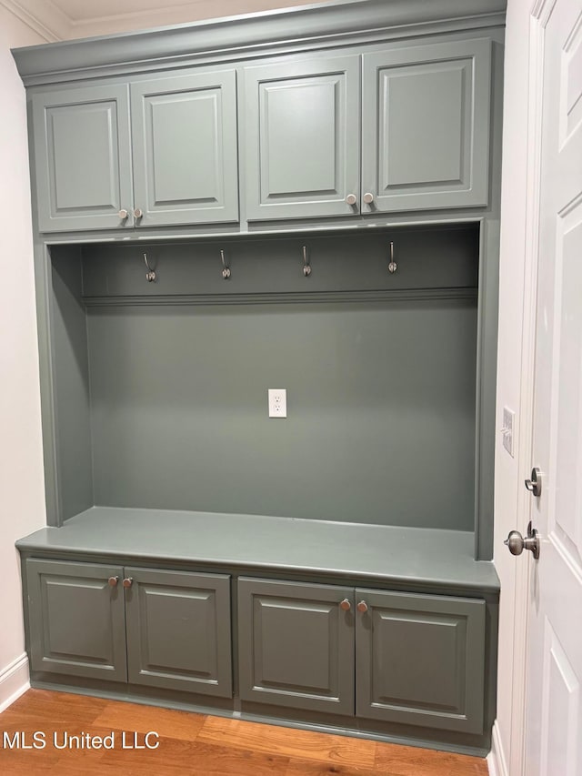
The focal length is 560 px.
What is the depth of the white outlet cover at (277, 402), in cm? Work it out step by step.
Edges: (277, 388), (277, 419)
Actual size ≈ 13.3 cm
Size in pixels = 419 - 388 = 31 px
Distance = focal length * actual size / size in pixels = 560 * 13.3 / 31 = 240.3 cm
